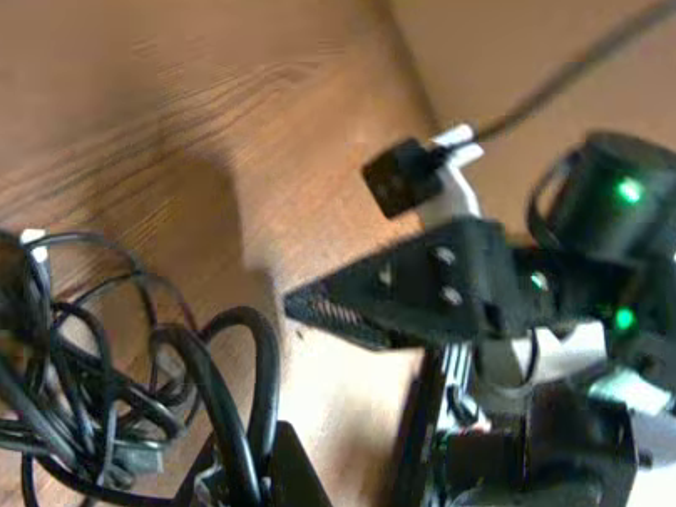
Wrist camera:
### closer one? the spot at pixel (62, 250) / the spot at pixel (263, 186)
spot at pixel (62, 250)

### What is the depth value of the spot at pixel (293, 345) (cm)? Digits only.
38.0

### How far does the spot at pixel (536, 317) lie from the point of view of this shot (cm)? Digits only.
33.3

### Any idea how far the spot at pixel (460, 37) is from the spot at pixel (263, 186) (cm)? Digits only.
56.2

### The spot at pixel (313, 143) is how far from the camera (cm)? Digits only.
48.3

